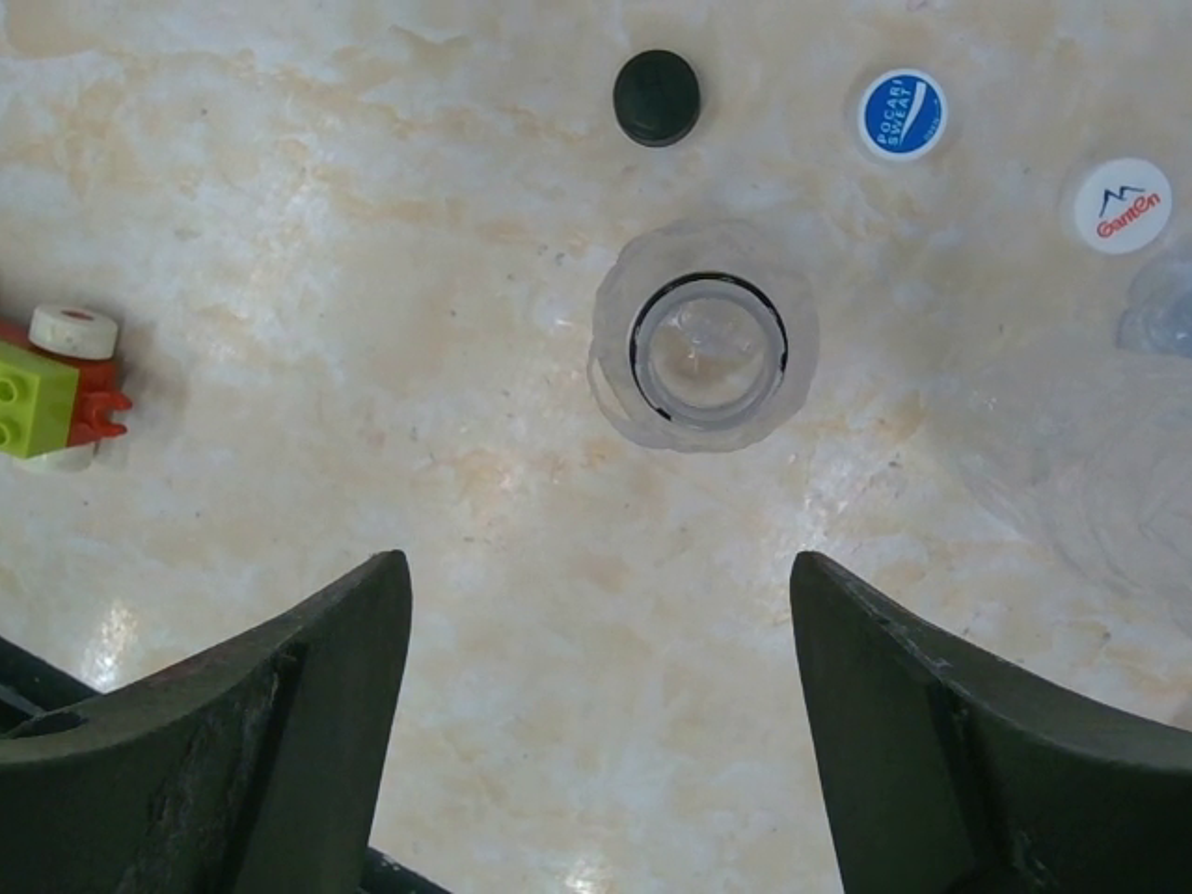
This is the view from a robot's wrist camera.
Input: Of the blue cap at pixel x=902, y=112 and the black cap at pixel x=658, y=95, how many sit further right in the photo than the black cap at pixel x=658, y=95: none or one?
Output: one
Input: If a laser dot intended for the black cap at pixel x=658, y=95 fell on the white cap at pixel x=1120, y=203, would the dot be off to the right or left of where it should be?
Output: right
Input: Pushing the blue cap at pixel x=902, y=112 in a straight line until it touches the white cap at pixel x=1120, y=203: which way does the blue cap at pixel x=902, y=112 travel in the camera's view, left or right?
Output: right
